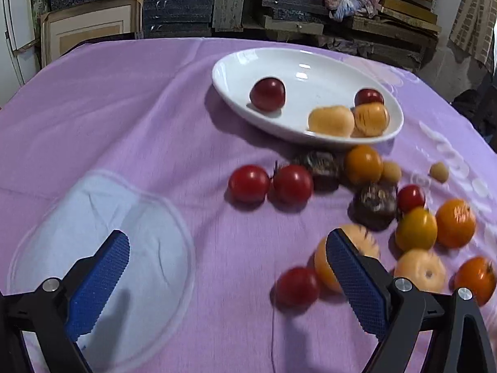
Operator: Should a person facing the camera turn left to look at the purple cloth located at (137, 110)?
A. yes
B. no
Robot: B
Operator: Where would the purple cloth located at (137, 110) land, bottom or top, once the image is given a quarter-turn clockwise?
A. top
B. bottom
Robot: A
